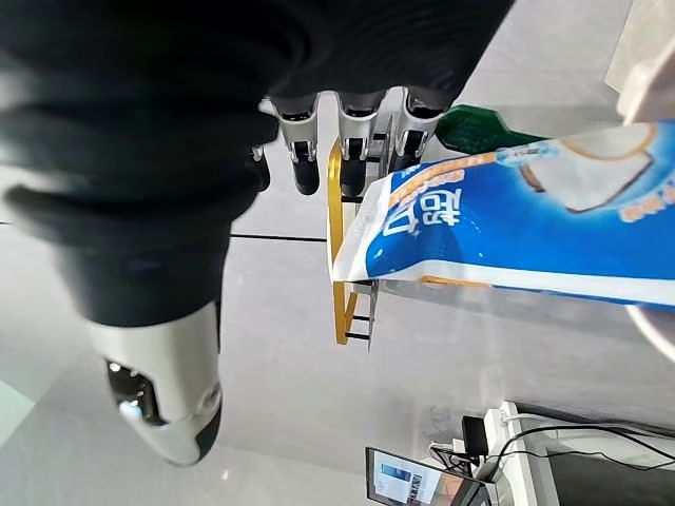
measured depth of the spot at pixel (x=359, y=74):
0.091 m.
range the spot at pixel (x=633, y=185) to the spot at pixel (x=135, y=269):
0.135 m.
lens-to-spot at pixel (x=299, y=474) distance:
1.216 m.
